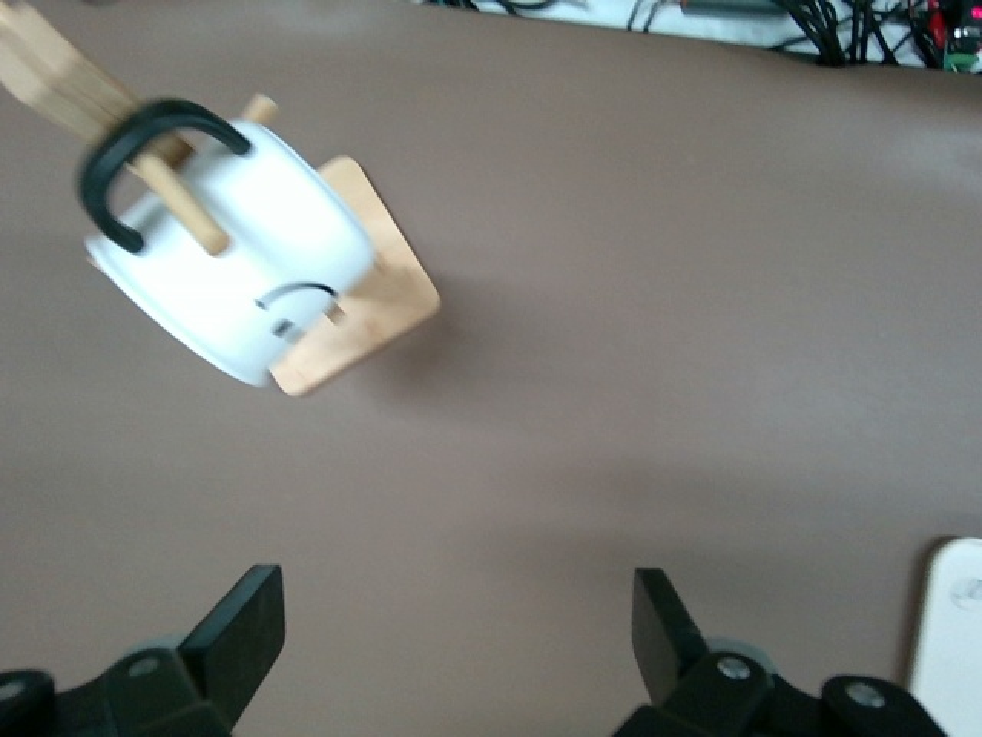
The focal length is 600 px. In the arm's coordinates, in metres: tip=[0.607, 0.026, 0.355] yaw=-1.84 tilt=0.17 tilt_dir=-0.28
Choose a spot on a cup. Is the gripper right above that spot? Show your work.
Cup: pixel (252, 271)
Where the gripper would land: (485, 479)
Gap right in the image ≈ -0.087 m
Gap up in the image ≈ 0.113 m
Image right, in the arm's axes = (cos(yaw), sin(yaw)) = (cos(-1.84), sin(-1.84)) = (-0.266, -0.964)
Image up, in the arm's axes = (-sin(yaw), cos(yaw)) = (0.964, -0.266)
Move = gap right × image right + gap up × image up = -0.087 × (-0.266, -0.964) + 0.113 × (0.964, -0.266) = (0.132, 0.054) m
Goal = tip + move = (0.607, 0.026) + (0.132, 0.054) = (0.739, 0.080) m
Distance to move = √(0.132² + 0.054²) = 0.143 m
Lined up (within 0.02 m)? 0.143 ≥ 0.02, so no
